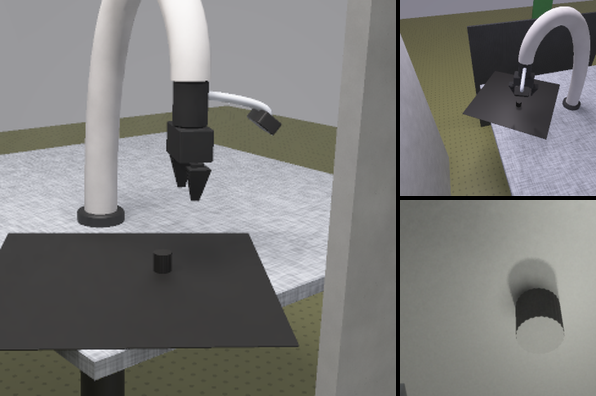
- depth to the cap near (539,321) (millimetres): 240
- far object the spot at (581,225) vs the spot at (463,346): spot at (463,346)
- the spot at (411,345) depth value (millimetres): 294
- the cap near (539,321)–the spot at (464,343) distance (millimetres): 73
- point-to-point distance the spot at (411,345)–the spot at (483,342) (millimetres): 52
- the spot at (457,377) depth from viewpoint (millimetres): 311
